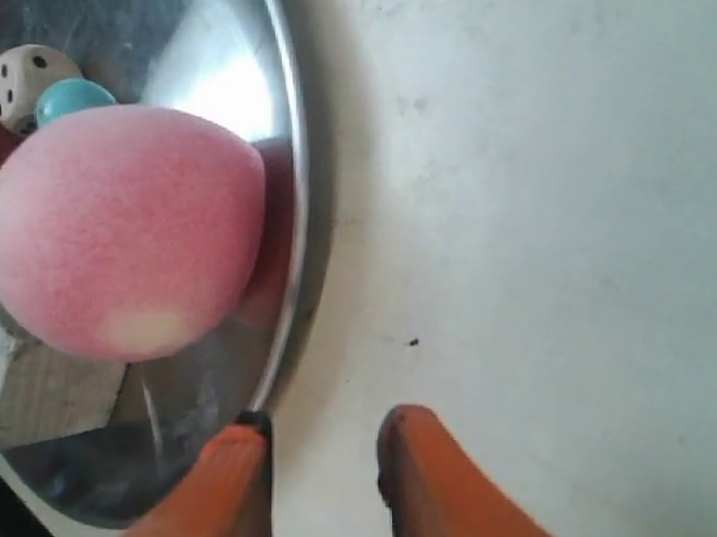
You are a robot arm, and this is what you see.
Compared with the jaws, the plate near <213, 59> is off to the left.
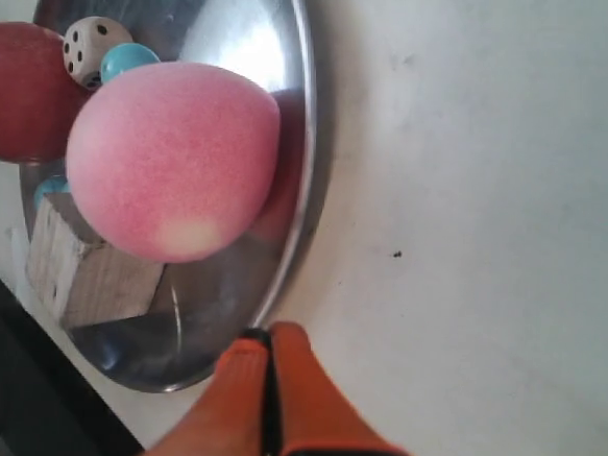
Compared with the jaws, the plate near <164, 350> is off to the left.
